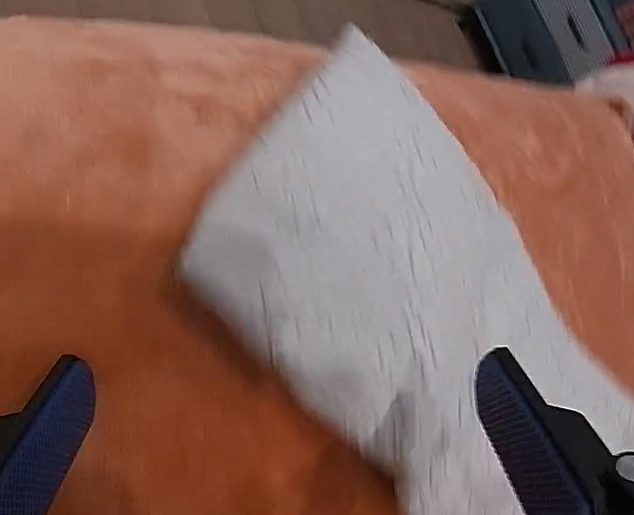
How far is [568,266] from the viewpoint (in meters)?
0.308

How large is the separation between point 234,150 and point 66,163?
0.167ft

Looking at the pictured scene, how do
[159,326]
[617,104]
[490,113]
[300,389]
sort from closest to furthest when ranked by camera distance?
[159,326] → [300,389] → [490,113] → [617,104]

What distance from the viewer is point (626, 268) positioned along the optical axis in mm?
458

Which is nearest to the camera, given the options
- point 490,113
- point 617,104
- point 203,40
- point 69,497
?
point 69,497

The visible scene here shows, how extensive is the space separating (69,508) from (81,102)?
0.299 feet

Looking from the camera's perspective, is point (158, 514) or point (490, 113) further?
point (490, 113)

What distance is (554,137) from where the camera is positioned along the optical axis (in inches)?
14.19

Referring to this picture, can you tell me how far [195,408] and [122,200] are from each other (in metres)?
0.051

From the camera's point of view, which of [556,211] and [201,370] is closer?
[201,370]

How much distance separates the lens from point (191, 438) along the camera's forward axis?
116mm

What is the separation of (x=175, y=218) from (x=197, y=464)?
5.9 cm

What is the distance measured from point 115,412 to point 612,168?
565mm

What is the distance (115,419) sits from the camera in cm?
10.4

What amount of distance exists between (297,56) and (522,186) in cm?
15.6

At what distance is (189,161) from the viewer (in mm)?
136

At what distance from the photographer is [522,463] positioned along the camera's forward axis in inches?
3.51

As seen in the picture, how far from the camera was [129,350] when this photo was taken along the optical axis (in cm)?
11.1

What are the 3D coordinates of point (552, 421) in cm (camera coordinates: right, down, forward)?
(4.1, 2.9, 8.4)

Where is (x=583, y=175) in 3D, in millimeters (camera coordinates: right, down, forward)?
(213, -62, 390)

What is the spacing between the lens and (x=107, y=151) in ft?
0.392

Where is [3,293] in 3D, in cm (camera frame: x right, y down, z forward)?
(-6.2, 0.8, 9.4)

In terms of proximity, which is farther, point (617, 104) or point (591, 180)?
point (617, 104)
